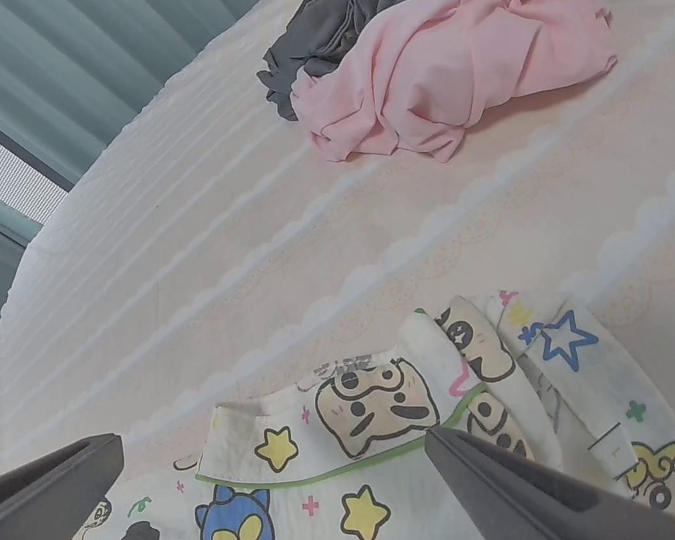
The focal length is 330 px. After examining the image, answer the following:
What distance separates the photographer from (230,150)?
0.37 metres

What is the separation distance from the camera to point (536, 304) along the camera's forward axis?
0.13 meters

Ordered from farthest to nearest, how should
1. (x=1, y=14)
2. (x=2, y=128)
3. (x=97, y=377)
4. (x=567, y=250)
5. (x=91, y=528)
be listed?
(x=2, y=128), (x=1, y=14), (x=97, y=377), (x=91, y=528), (x=567, y=250)

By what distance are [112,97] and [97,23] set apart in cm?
31.4

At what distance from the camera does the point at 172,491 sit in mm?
166

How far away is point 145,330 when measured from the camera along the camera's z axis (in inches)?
10.81

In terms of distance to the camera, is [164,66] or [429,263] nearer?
[429,263]

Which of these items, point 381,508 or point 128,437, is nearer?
point 381,508

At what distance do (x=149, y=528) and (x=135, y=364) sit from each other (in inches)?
5.70

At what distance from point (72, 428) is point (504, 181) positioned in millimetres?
433

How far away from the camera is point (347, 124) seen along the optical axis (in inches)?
9.32

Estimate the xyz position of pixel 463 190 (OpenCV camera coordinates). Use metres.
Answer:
(0.075, -0.046, 0.192)

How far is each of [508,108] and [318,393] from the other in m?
0.21

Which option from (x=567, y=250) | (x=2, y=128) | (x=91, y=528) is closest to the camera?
(x=567, y=250)

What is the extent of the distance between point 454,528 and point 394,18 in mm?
276

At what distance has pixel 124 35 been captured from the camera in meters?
0.97

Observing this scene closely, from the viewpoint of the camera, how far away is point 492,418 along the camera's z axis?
0.12 metres

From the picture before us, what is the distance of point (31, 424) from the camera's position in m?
0.31

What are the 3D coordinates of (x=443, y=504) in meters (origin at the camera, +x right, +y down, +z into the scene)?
(0.047, 0.093, 0.119)

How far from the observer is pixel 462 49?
0.17 metres

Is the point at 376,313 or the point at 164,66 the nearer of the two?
the point at 376,313

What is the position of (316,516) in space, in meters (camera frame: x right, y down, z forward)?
(-0.005, 0.111, 0.131)

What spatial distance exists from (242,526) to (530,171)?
24.2 centimetres
